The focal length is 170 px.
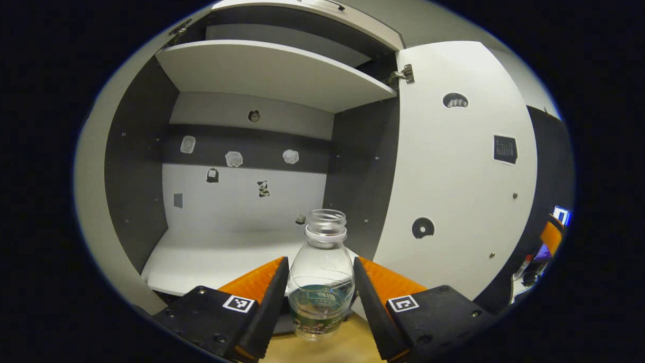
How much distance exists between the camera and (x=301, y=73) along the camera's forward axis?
264 millimetres

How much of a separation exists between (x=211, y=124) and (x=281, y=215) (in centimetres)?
34.3

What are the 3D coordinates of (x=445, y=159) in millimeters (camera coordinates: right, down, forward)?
(186, -39, 205)

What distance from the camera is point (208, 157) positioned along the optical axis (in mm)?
350

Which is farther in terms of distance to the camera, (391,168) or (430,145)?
(391,168)

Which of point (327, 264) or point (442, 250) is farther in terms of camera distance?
point (442, 250)

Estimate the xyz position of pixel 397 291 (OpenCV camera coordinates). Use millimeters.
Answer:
(49, 80, 79)

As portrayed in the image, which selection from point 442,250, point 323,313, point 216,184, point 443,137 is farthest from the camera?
point 216,184

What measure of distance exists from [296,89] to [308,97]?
2.12 inches

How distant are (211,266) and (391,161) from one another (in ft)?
1.364

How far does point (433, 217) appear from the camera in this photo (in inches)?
8.23

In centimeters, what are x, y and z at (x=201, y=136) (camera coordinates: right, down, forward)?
(-30.3, -13.0, 33.0)

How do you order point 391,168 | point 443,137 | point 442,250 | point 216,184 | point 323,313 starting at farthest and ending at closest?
1. point 216,184
2. point 391,168
3. point 443,137
4. point 442,250
5. point 323,313

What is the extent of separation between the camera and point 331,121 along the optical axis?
19.49 inches

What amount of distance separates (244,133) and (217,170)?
12.8cm

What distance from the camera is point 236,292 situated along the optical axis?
73mm

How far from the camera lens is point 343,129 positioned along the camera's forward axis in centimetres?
45.7

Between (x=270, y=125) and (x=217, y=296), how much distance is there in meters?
0.434

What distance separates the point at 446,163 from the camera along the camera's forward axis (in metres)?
0.203

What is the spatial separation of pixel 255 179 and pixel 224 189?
9.0 cm

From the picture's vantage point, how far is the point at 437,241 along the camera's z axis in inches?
7.58

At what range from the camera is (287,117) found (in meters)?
0.429

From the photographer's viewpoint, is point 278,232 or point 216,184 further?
point 278,232
